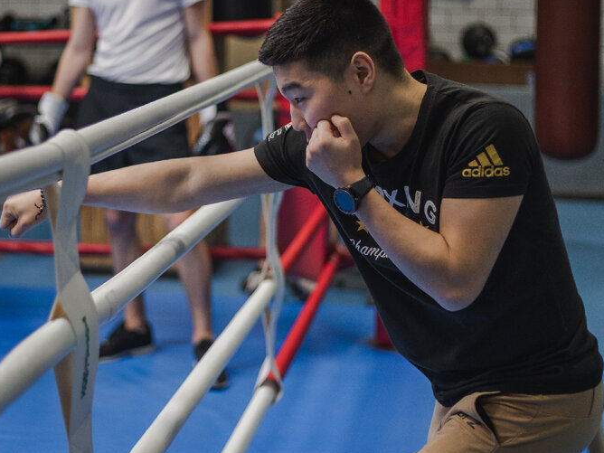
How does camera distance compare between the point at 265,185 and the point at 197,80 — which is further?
the point at 197,80

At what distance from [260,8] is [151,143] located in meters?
1.43

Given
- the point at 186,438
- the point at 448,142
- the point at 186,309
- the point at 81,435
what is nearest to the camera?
the point at 81,435

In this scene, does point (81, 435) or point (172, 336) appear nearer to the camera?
point (81, 435)

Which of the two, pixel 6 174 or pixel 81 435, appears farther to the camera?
pixel 81 435

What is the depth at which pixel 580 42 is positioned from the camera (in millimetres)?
5588

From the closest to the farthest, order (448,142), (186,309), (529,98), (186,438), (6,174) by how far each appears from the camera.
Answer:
(6,174)
(448,142)
(186,438)
(186,309)
(529,98)

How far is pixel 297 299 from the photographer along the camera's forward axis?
14.6ft

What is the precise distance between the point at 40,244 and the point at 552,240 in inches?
108

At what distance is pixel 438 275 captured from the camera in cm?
135

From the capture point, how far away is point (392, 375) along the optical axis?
11.7ft

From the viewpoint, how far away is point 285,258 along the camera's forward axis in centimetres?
298

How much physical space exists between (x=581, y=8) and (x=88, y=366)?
4.90 m

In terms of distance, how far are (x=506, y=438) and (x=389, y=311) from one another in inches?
10.7

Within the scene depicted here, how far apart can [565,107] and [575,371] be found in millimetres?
4343

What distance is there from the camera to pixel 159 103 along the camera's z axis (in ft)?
5.28

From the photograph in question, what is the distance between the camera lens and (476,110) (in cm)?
145

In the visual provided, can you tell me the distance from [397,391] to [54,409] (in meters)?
1.14

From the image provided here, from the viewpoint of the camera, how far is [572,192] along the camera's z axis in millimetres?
7340

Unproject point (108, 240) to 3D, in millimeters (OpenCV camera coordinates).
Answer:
(-957, 68, 4845)

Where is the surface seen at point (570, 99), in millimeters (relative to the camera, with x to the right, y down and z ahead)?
(1487, -714, 5665)

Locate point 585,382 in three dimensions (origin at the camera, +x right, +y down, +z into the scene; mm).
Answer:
(427, 235, 1564)

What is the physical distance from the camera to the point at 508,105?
1480 millimetres
